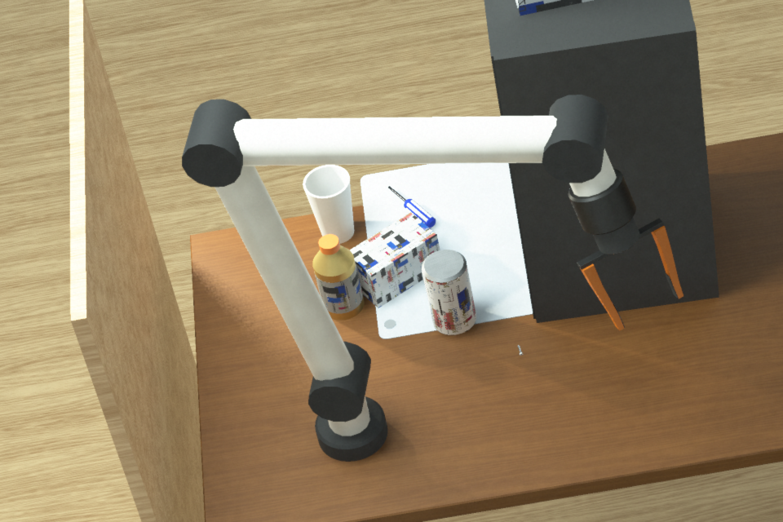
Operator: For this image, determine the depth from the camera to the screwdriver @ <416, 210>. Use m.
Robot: about 3.97 metres
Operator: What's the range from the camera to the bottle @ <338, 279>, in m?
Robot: about 3.80 metres
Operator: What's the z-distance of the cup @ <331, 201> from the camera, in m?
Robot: about 3.89 metres
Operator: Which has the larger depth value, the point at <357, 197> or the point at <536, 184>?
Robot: the point at <357, 197>
